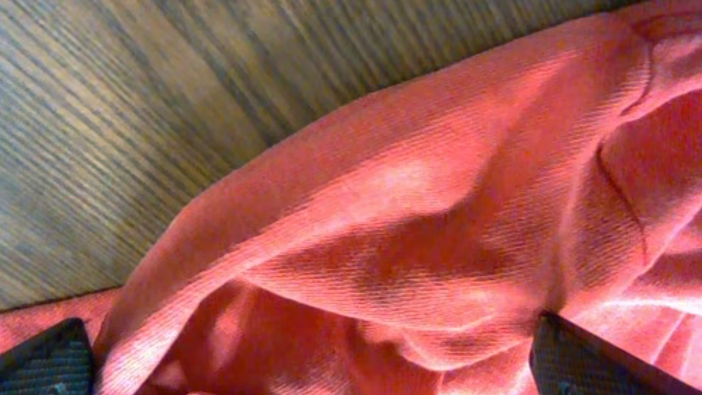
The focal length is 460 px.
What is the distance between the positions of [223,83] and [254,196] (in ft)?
0.083

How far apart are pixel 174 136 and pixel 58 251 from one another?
0.124ft

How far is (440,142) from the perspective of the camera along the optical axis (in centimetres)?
9.7

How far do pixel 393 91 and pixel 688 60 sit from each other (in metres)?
0.066

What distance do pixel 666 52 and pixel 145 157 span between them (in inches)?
4.59

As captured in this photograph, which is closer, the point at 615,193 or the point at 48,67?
the point at 48,67

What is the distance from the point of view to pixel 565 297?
0.113 meters

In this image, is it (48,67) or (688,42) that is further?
(688,42)

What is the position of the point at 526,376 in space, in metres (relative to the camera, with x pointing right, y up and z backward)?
(0.047, -0.048, -0.127)

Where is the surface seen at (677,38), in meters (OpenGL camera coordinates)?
(0.072, 0.035, -0.104)

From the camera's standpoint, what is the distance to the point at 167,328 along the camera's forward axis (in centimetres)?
8.8

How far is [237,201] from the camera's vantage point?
9.1 centimetres

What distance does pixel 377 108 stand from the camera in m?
0.097

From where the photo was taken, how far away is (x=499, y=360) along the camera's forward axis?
0.403 ft

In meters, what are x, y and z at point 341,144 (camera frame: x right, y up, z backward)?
(-0.002, 0.011, -0.094)

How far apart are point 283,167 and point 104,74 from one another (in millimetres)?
41

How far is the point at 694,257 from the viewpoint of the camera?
0.125 metres

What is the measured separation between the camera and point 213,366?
4.29 inches

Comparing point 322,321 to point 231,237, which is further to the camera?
point 322,321

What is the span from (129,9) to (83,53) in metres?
0.013

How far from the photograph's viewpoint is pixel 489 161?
4.10 inches
